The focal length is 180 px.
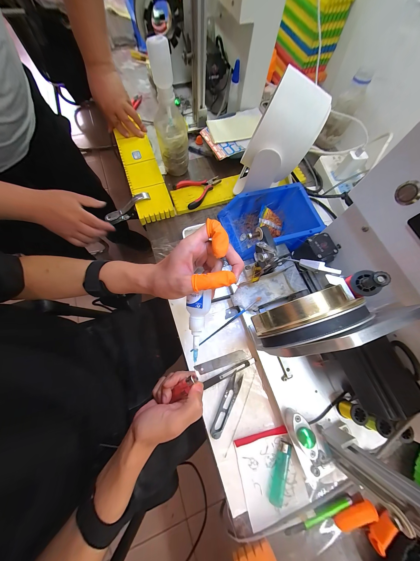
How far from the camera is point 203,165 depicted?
493 millimetres

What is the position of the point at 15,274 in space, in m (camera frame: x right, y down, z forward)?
(-0.288, -0.009, 0.270)

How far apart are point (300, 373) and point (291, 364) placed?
0.021 m

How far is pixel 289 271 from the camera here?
0.352 metres

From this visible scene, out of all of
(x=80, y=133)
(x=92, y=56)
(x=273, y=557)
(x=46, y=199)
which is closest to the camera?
(x=273, y=557)

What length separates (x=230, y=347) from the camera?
1.138 feet

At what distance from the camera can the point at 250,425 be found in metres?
0.309

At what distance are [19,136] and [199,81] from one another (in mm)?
428

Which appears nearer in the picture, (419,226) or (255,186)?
(419,226)

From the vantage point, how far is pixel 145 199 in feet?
1.380

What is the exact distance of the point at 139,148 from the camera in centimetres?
47.1

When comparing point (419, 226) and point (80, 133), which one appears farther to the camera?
point (80, 133)

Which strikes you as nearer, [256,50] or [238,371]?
[238,371]

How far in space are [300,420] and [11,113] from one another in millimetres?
773

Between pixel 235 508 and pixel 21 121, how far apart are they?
0.834m

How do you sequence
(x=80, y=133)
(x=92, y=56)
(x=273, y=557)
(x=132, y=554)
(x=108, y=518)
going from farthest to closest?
(x=80, y=133) → (x=132, y=554) → (x=92, y=56) → (x=273, y=557) → (x=108, y=518)

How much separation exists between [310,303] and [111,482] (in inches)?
12.05

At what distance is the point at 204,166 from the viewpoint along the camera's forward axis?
49.2 cm

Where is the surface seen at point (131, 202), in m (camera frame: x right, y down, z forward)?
(-0.180, -0.179, 0.419)

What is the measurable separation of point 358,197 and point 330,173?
0.310 m

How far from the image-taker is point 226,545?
0.722 metres

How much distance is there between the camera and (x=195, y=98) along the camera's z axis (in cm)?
46.5

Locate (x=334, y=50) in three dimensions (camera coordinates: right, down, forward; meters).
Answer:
(0.318, -0.588, 0.466)
